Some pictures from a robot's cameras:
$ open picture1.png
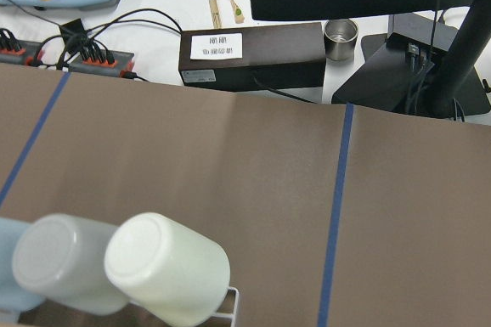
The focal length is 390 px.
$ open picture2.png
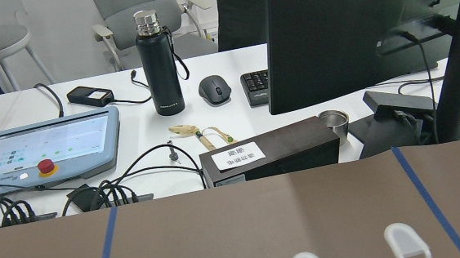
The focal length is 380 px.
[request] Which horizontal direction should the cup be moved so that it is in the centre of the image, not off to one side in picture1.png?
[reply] right
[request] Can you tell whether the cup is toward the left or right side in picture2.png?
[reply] right
